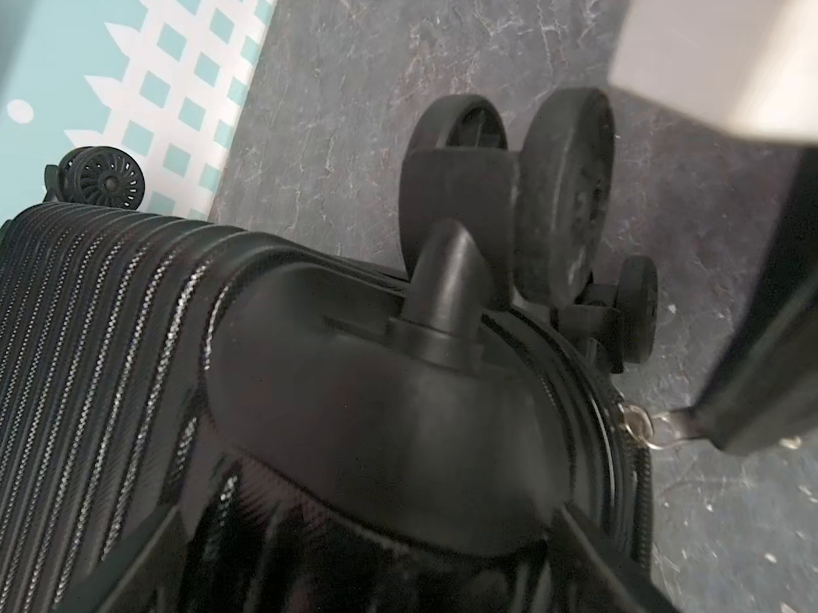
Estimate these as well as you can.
how far to strafe and how far to raise or lower to aim at the small black spoked wheel near 568,148 -> 42 millimeters to the right, then 71 millimeters up
How far ahead of the fingertips, in the direction they point, is the small black spoked wheel near 568,148? -> 28 millimeters
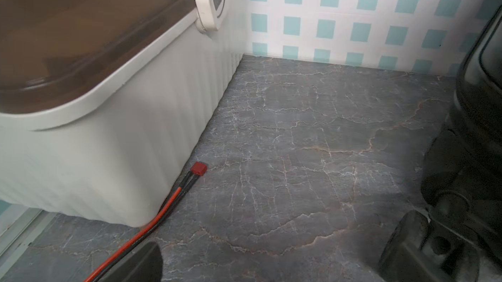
How far ahead of the fingertips, in the direction they point, is the wheel near 411,231? -> 55 millimeters
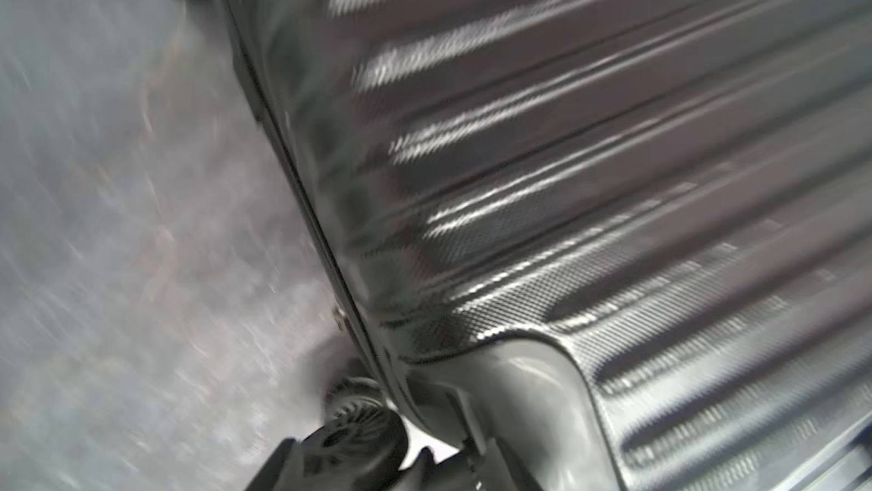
How far ahead of the fingertips, in the direction they point, is the small black spoked wheel near 354,481? -> 10 millimeters
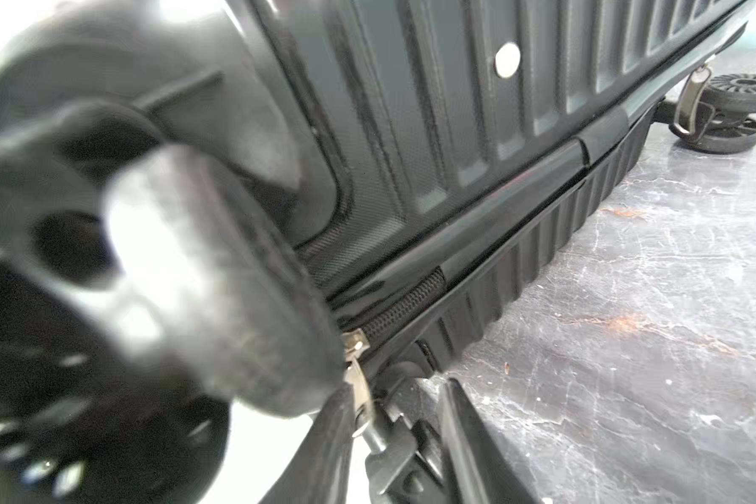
How far ahead of the fingertips, in the direction they point, is the wheel near 734,140? -> 192 millimeters
